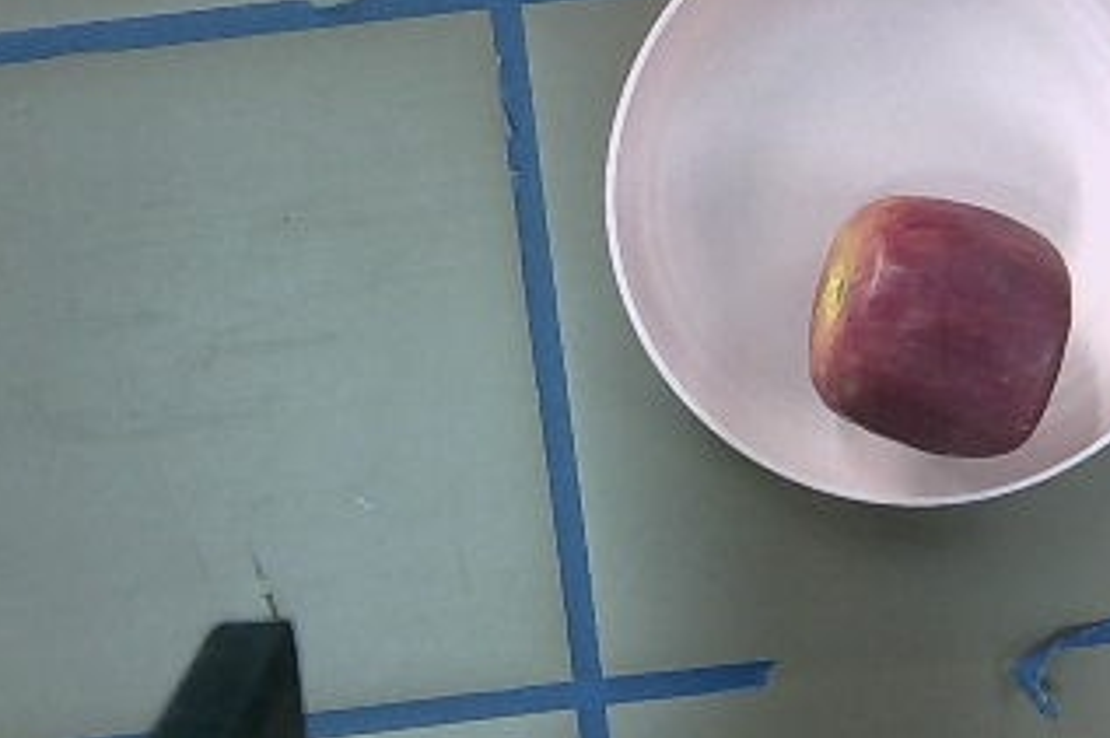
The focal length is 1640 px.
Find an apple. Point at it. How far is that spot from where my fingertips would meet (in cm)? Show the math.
Where the fingertips would meet: pixel (790, 656), depth ≈ 15.9 cm
Apple: pixel (943, 299), depth ≈ 45.4 cm
Forward = object depth - fingertip depth = 45.4 - 15.9 = 29.5 cm
Right of the fingertips ≈ 6.4 cm
Down from the fingertips ≈ -2.8 cm
Straight-line distance = sqrt(forward^2 + right^2 + down^2) = sqrt(29.5^2 + 6.4^2 + (-2.8)^2) = 30.3 cm
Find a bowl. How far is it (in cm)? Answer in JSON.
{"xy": [961, 36], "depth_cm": 51.2}
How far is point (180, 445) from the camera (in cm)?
53.3
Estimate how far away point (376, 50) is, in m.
0.515
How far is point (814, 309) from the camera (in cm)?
50.2
